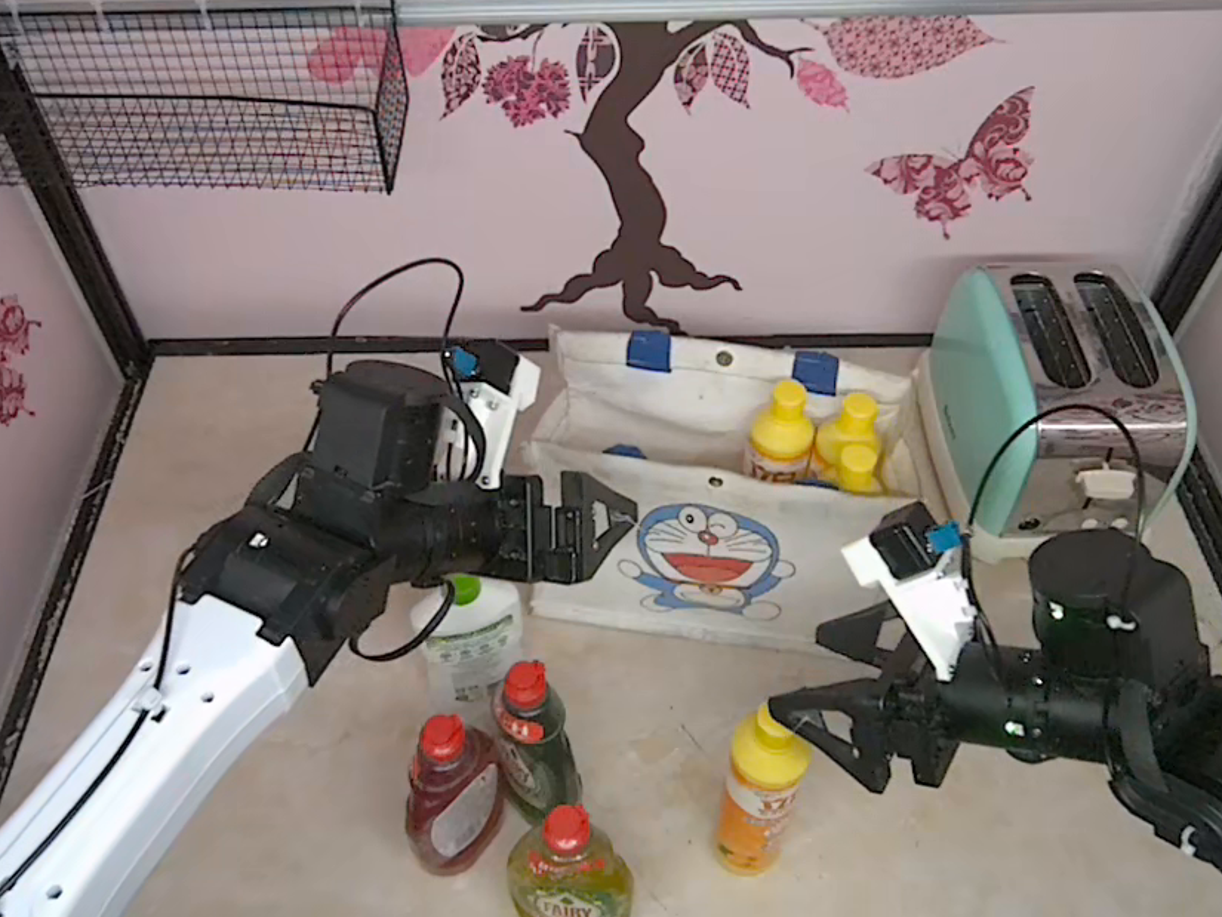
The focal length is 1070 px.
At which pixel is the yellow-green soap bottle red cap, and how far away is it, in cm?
(572, 885), 72.7 cm
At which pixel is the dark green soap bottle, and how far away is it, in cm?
(535, 751), 78.2 cm
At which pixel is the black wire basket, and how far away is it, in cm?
(252, 102), 81.5 cm
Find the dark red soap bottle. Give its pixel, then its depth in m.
(456, 794), 0.773 m
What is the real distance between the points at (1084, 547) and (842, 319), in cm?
75.4
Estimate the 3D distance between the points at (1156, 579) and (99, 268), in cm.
106.3
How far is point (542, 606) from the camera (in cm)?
100.6
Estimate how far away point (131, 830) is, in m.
0.444
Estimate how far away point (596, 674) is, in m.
0.979
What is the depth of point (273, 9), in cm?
93.7
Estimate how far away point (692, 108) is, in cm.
107.2
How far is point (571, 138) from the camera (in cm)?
109.4
